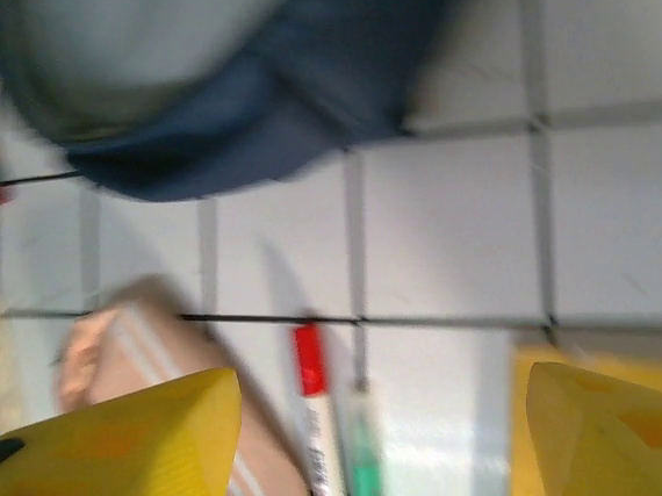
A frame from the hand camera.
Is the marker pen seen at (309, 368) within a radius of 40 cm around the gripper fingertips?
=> yes
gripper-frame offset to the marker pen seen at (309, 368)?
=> left by 3.6 cm, down by 11.0 cm, forward by 11.9 cm
